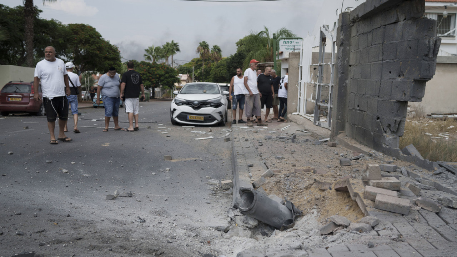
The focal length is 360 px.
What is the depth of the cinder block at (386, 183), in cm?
337.3
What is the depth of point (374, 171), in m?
3.600
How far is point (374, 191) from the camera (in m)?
3.225
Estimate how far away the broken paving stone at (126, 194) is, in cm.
434.8
